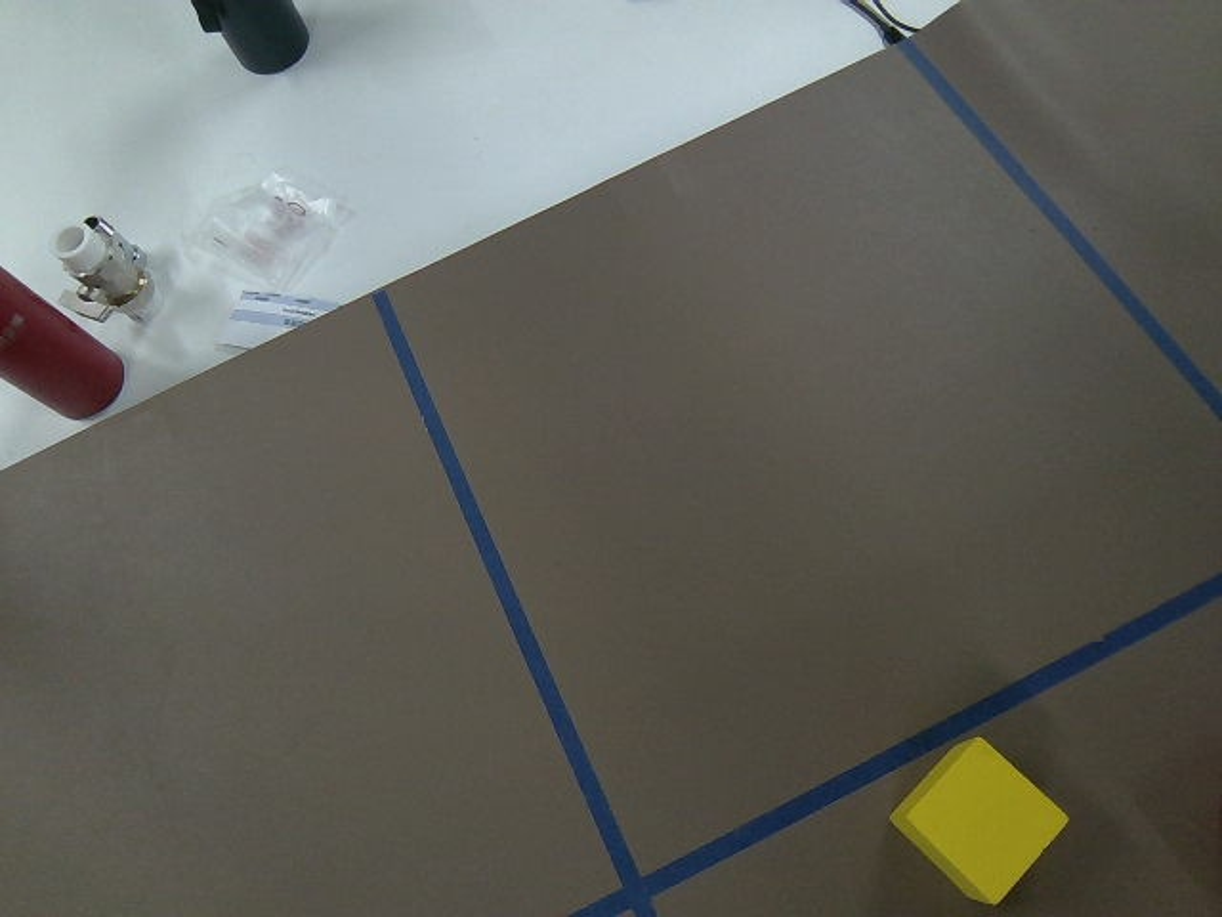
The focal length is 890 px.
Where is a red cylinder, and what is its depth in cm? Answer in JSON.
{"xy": [52, 362], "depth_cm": 64.5}
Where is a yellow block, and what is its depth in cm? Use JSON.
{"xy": [974, 816], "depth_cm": 38.8}
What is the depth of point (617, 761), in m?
0.464
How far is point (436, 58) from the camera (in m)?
0.789
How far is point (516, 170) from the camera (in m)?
0.733
